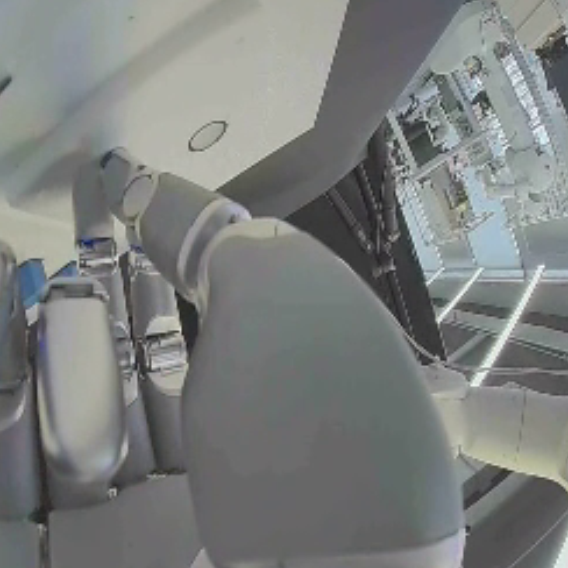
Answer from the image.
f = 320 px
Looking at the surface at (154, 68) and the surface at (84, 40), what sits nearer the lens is the surface at (84, 40).
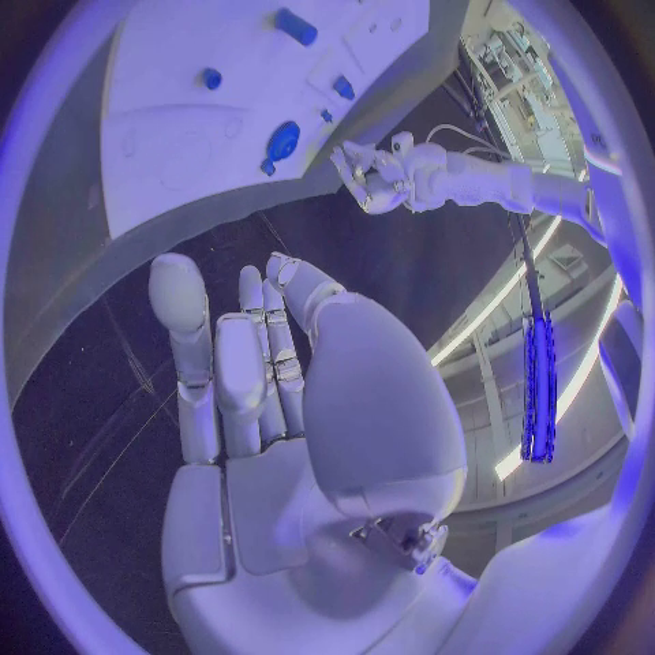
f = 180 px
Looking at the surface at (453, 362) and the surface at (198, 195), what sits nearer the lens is the surface at (198, 195).
